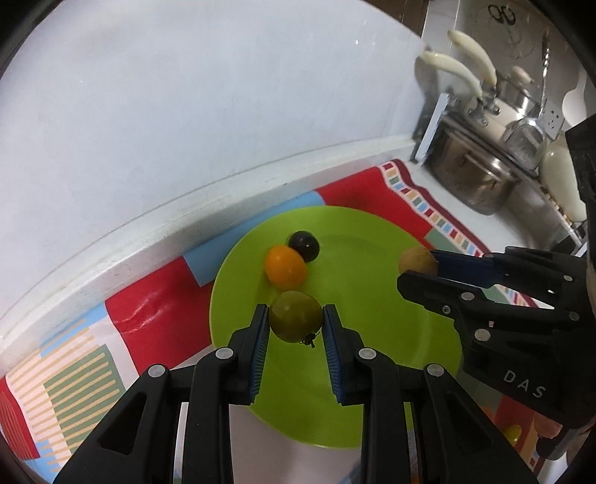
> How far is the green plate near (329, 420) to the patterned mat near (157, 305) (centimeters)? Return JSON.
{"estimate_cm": 15.6}
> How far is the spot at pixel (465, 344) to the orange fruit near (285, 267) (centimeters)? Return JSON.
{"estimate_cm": 13.3}
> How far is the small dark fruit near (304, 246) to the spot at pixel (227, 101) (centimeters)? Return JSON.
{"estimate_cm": 13.2}
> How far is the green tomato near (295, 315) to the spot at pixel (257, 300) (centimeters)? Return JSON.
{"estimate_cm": 7.3}
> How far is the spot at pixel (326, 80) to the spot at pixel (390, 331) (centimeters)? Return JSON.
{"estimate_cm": 23.7}
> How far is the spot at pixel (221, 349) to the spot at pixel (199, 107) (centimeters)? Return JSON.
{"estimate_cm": 15.0}
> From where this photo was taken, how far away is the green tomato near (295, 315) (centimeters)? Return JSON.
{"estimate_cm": 10.6}
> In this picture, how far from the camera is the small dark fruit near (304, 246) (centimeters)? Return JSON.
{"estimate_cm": 19.2}
